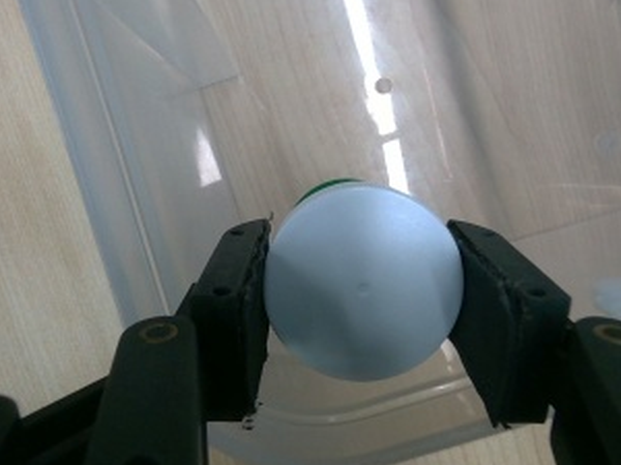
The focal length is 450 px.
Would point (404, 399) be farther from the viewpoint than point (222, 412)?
Yes.
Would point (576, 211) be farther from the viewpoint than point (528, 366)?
Yes.
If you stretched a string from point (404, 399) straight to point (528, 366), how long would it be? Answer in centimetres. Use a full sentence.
Point (404, 399) and point (528, 366) are 12.2 cm apart.
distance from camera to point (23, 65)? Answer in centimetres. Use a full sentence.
Point (23, 65) lies at roughly 17.1 cm from the camera.
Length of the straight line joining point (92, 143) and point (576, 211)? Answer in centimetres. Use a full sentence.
A straight line from point (92, 143) to point (576, 211) would be 19.2 cm long.
